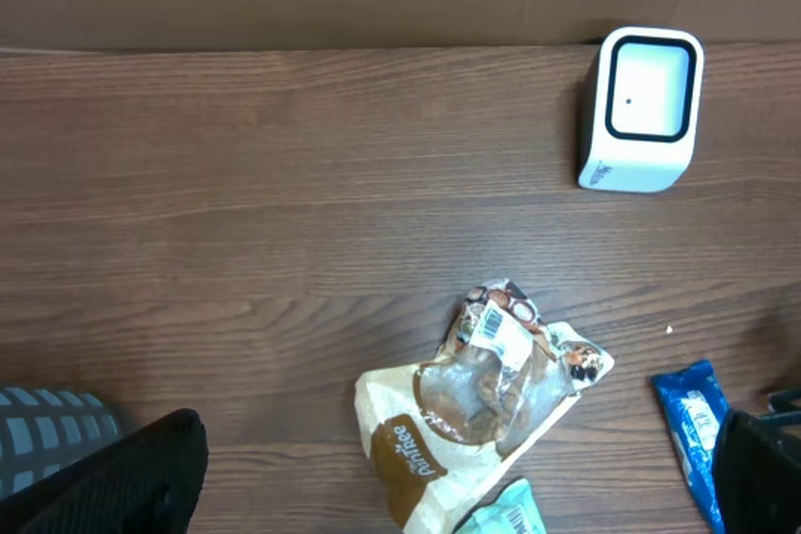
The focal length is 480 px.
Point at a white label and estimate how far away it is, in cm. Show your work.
Position in the image: (499, 335)
Edges: (493, 351), (515, 319)
Span in pixels = √((515 − 493)² + (351 − 319)²) = 39 px
True span ≈ 3.2 cm
Distance = focal length × true span / span in pixels = 480 × 3.2 / 39 = 39.4 cm
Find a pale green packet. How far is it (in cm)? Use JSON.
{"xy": [508, 513], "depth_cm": 38.5}
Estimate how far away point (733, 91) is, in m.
0.492
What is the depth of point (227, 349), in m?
0.422
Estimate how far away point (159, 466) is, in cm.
7.8
